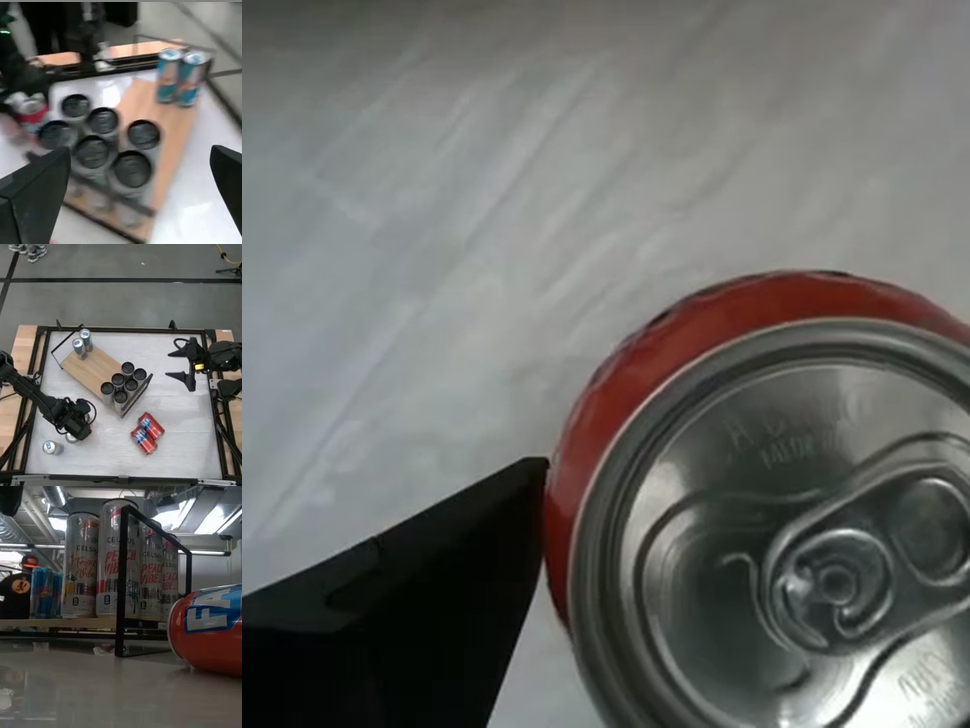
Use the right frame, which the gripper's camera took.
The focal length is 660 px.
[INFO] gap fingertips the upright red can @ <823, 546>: 4 centimeters.
